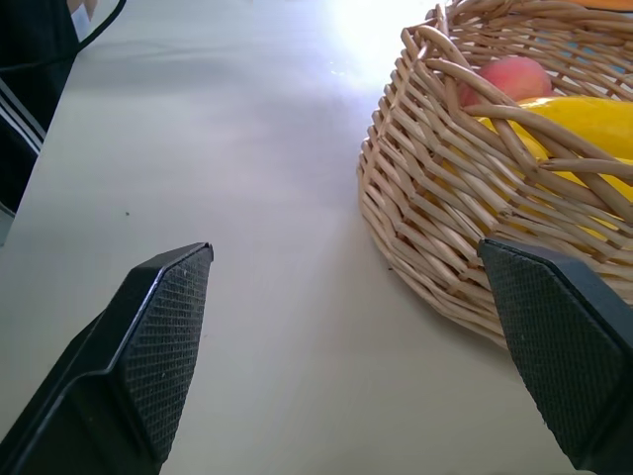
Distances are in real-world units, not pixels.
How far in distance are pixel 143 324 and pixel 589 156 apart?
130 mm

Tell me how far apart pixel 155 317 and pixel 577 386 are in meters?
0.073

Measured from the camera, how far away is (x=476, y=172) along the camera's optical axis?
144 millimetres

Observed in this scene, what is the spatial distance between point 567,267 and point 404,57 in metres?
0.133

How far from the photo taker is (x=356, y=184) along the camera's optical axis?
25.3cm

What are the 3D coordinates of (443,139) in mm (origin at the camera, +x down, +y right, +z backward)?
(-37, 50, -147)

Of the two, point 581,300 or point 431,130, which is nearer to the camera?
point 581,300

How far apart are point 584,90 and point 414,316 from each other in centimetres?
19.5

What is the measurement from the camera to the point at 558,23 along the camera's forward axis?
241 millimetres

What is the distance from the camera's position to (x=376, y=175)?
194mm

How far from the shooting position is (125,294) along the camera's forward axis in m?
0.067

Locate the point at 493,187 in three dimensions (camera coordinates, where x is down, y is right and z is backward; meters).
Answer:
(-0.018, 0.066, -0.142)

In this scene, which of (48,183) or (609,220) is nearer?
(609,220)

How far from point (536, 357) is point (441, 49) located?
11.8cm

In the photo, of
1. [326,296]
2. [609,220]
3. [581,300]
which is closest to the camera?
[581,300]

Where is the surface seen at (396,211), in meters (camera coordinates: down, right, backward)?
(-0.012, 0.040, -0.185)

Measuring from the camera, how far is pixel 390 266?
21.0cm

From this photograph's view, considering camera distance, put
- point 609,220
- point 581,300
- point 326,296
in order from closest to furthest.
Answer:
point 581,300 → point 609,220 → point 326,296

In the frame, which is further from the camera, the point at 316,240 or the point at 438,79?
the point at 316,240

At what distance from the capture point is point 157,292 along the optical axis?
0.069m

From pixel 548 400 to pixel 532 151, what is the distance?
0.088 m

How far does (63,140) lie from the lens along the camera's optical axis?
0.887 feet

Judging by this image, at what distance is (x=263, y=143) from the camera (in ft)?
0.899
